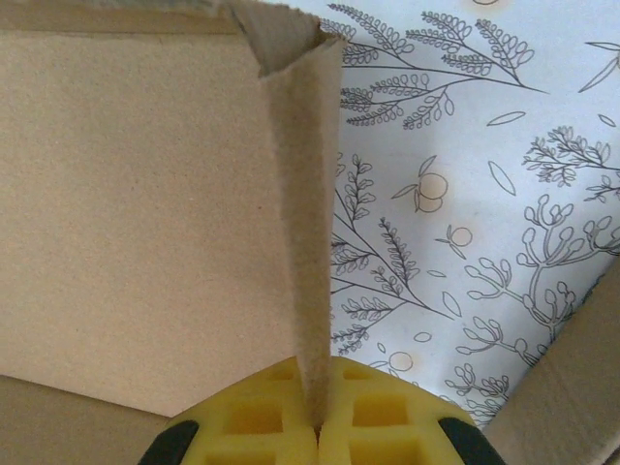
The depth of the box floor at (x=135, y=213) is 0.122 metres.
Relative to the camera, the point at (x=459, y=340) sits at a depth of 0.141 metres.
From where the picture was taken, the point at (x=117, y=54) is about 0.104 metres away.
